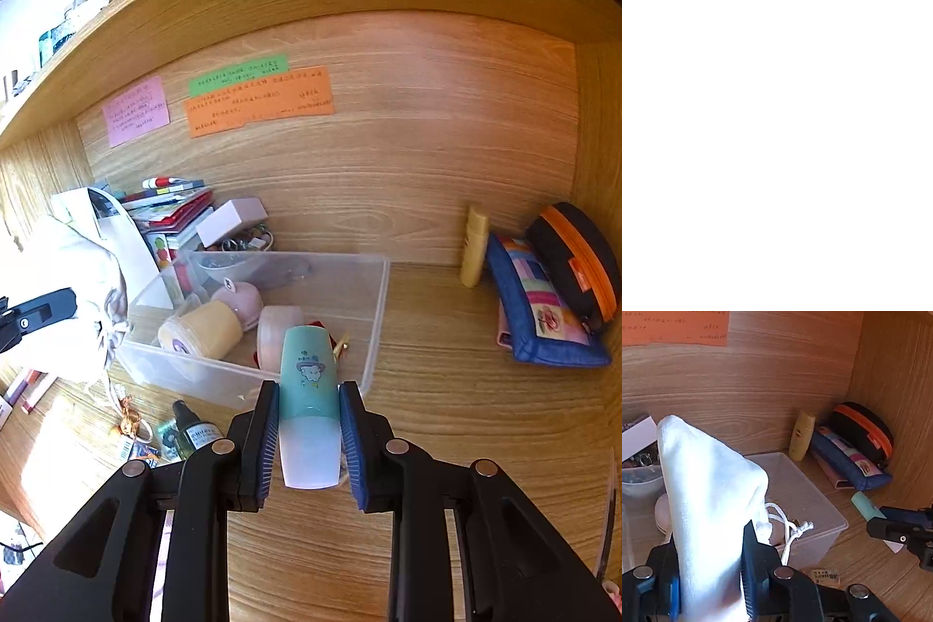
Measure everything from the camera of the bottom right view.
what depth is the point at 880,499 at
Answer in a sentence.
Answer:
The point at 880,499 sits 48.5 cm from the camera.
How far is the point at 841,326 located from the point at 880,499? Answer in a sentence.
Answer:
As the crow flies, the point at 841,326 to the point at 880,499 is 35.8 cm.
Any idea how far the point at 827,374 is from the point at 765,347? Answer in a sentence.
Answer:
In the real scene, the point at 827,374 and the point at 765,347 are separated by 16.7 cm, point to point.
